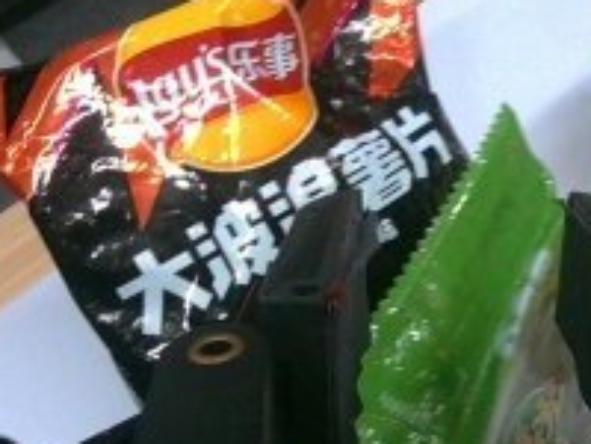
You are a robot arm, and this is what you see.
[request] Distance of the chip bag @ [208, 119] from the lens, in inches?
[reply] 7.4 inches
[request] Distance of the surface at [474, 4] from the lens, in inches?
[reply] 16.0 inches
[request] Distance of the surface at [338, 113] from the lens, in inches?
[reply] 7.9 inches
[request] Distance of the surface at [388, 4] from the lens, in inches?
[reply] 8.4 inches
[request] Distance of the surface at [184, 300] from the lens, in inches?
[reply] 7.4 inches
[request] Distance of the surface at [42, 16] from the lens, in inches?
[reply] 66.9 inches
